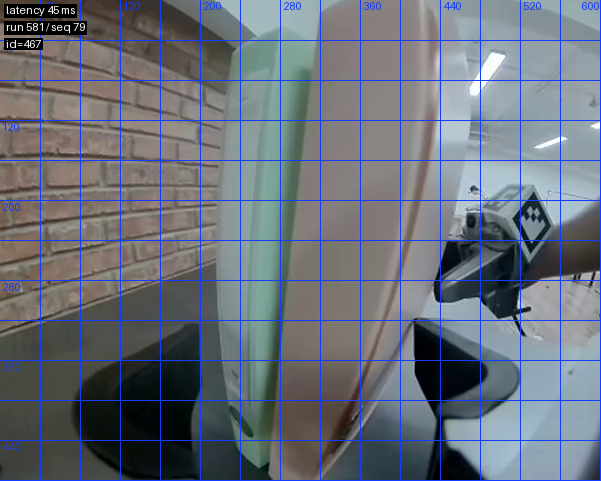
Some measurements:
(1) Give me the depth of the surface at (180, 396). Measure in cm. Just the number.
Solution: 8.8
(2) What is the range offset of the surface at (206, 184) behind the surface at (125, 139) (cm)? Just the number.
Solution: 22.8
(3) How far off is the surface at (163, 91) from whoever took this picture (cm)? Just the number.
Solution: 36.5
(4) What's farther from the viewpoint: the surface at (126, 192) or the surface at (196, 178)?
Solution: surface at (196, 178)
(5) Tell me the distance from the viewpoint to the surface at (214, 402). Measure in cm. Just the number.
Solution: 21.4
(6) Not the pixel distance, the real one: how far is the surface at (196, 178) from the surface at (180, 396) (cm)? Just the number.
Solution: 54.9
